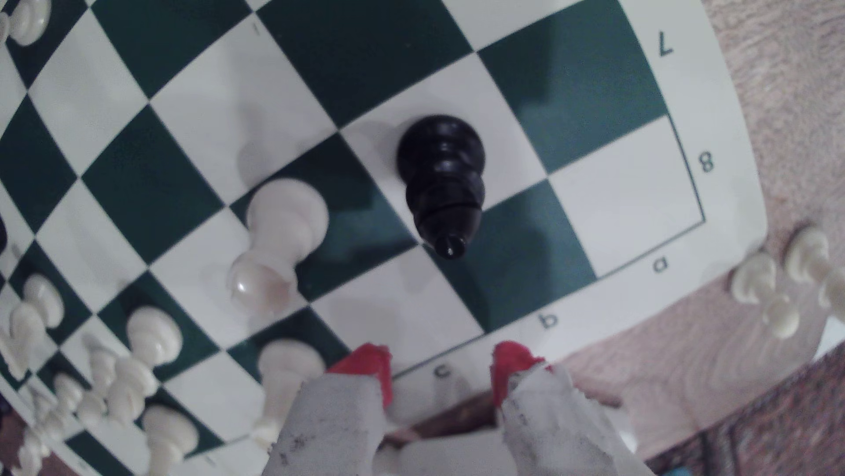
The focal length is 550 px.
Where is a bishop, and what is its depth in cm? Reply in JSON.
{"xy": [442, 180], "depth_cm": 10.8}
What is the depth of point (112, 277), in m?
0.144
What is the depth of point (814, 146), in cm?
13.2
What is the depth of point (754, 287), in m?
0.150
